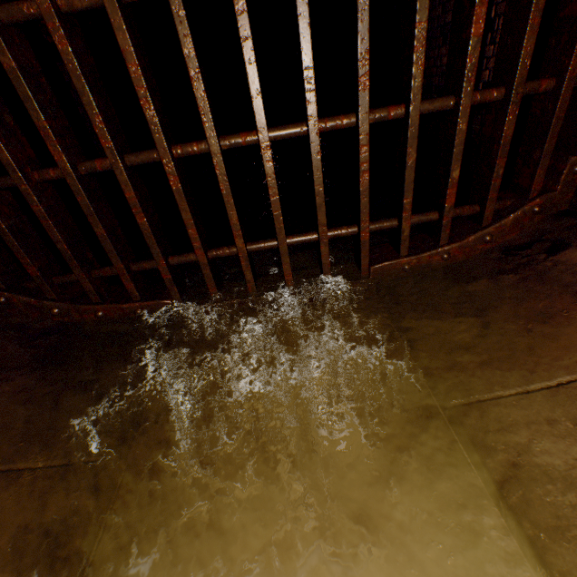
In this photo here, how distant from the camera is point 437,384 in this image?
4.90ft

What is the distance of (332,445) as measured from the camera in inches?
56.3

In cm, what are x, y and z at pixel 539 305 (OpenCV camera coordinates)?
(147, 10, 170)

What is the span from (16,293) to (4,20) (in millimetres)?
1651

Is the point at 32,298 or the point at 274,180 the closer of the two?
the point at 274,180

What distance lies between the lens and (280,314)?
2.35m

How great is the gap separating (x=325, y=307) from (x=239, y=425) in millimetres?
1112

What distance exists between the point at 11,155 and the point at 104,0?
1.01 meters

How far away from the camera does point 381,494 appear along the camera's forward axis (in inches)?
48.6

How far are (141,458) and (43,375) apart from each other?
95 centimetres

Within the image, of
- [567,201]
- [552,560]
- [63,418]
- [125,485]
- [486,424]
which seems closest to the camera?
[552,560]

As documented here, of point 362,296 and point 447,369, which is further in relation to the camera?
point 362,296

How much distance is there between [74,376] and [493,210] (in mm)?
3145

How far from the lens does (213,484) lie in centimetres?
137

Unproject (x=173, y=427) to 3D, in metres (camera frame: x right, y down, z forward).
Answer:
(-0.65, 0.79, 1.64)

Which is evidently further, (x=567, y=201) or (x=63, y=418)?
(x=567, y=201)

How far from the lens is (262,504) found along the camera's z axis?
4.16 feet

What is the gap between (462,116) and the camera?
1740 millimetres

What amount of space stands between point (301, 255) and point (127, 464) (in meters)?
2.28

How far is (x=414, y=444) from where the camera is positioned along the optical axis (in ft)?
4.53

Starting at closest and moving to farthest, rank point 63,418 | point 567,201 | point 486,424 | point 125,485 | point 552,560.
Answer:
point 552,560
point 486,424
point 125,485
point 63,418
point 567,201

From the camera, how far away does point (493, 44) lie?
2.58m

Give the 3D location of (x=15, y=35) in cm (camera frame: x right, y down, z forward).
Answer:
(-141, -131, 150)
